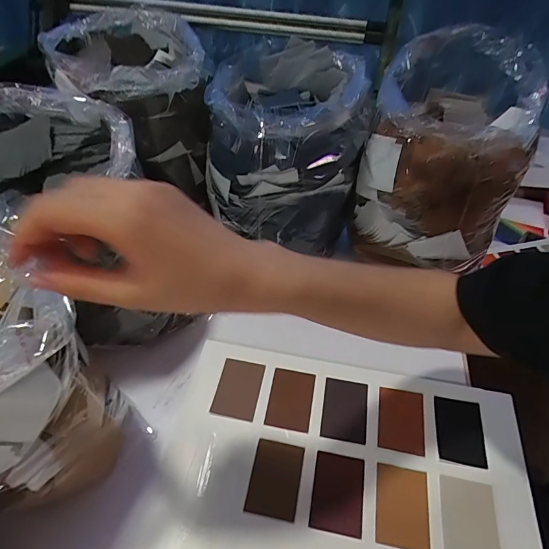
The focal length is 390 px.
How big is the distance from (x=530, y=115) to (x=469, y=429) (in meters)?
0.337

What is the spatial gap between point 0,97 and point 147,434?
0.381 m

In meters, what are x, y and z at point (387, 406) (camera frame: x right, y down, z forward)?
(0.124, 0.146, 0.433)

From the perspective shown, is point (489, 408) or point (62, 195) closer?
point (62, 195)

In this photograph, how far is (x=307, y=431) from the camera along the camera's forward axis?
0.413 m

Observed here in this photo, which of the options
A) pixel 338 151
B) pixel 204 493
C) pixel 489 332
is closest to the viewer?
pixel 489 332

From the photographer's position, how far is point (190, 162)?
0.488 m

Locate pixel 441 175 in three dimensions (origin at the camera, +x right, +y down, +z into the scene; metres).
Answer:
(0.168, -0.099, 0.395)

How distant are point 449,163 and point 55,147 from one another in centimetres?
39.6

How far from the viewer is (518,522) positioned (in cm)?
35.8

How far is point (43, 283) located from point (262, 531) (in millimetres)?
291

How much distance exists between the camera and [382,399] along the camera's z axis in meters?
0.438

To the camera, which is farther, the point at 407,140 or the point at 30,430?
the point at 407,140

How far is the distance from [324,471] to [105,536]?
206 millimetres

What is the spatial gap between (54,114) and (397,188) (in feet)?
1.194

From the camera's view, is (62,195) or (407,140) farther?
(407,140)

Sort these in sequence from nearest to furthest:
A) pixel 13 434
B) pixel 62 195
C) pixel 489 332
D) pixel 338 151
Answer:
pixel 62 195 < pixel 13 434 < pixel 489 332 < pixel 338 151

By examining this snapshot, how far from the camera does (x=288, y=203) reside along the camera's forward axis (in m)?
0.437

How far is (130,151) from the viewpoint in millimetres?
370

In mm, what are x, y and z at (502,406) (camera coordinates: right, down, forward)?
(248, 144, 428)

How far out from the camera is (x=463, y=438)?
403 mm

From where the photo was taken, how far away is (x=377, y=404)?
43.4 cm

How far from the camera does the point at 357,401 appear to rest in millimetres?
440
